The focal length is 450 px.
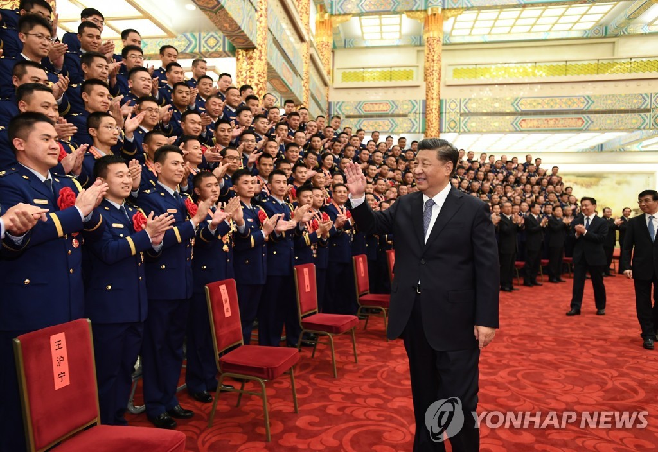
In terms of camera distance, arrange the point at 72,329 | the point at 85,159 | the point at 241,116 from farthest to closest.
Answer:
the point at 241,116 > the point at 85,159 > the point at 72,329

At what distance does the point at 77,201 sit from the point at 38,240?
22cm

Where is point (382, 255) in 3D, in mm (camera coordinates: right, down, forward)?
(724, 395, 6043)

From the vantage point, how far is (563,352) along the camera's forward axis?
4195mm

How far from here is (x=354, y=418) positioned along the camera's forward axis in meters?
2.68

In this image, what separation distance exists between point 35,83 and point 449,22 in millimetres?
15751

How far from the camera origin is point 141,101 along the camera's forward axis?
3461 mm

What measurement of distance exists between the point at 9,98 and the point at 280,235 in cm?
204

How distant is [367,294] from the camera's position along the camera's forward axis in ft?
15.3

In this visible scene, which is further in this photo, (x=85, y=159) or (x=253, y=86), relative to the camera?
(x=253, y=86)

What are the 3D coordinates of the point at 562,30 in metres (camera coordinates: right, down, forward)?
(8.25, -6.91, 15.81)

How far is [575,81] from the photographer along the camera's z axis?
518 inches

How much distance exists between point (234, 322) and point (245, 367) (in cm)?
34

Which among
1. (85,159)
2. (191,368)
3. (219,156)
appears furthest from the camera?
(219,156)

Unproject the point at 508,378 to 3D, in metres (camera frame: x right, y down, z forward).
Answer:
(1.38, 1.18, 3.45)

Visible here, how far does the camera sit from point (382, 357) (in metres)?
3.89

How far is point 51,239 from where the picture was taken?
1787 millimetres

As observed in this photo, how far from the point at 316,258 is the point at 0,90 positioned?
9.15 feet

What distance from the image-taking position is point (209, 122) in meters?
4.39

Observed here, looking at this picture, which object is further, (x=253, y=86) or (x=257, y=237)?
(x=253, y=86)

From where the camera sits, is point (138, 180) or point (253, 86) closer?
point (138, 180)

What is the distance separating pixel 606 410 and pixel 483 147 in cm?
1425

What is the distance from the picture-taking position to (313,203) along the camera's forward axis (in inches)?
180
